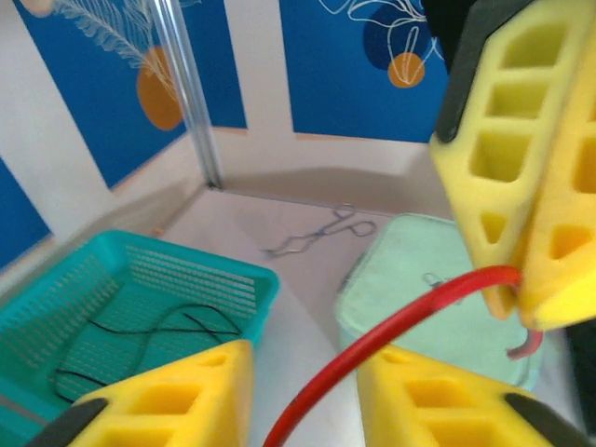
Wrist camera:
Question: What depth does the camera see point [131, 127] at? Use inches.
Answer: 27.4

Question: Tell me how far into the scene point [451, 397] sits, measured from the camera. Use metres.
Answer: 0.070

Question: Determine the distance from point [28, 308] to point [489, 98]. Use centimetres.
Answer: 62.5

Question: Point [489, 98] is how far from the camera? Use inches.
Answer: 3.2

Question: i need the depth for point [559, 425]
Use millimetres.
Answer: 56

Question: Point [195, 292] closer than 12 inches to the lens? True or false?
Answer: False

